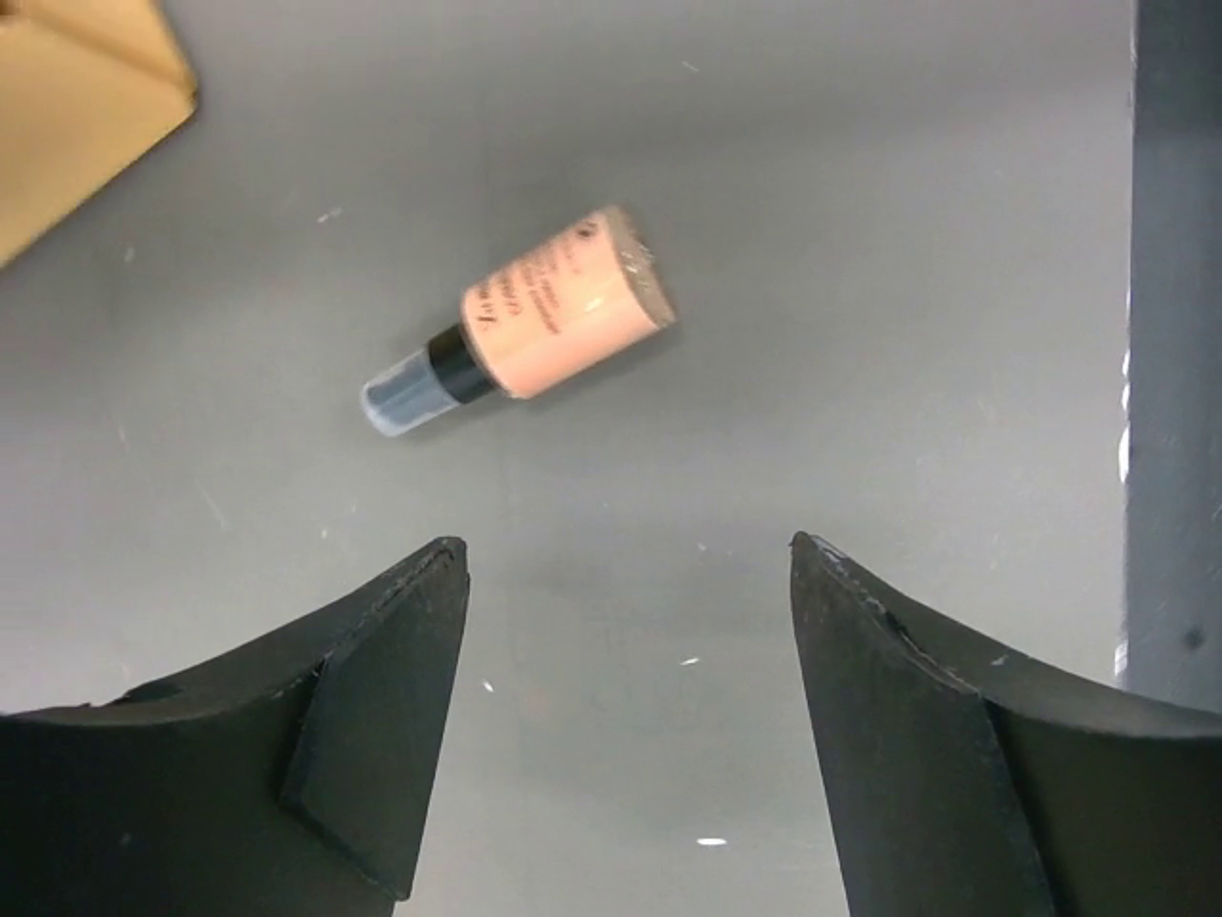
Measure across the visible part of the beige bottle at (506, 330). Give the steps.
Real size ≈ 3.5 cm
Endpoints: (481, 283), (539, 393)
Size in pixels = √((539 - 481)² + (393 - 283)²) = 124 px
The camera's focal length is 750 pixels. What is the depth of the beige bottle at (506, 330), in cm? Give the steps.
Distance from the camera = focal length × real size / size in pixels = 750 × 3.5 / 124 = 21.2 cm
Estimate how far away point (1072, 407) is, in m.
0.202
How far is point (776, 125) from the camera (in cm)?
21.2
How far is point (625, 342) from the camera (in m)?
0.207
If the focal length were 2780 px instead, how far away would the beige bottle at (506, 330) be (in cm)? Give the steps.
Distance from the camera = focal length × real size / size in pixels = 2780 × 3.5 / 124 = 78.5 cm
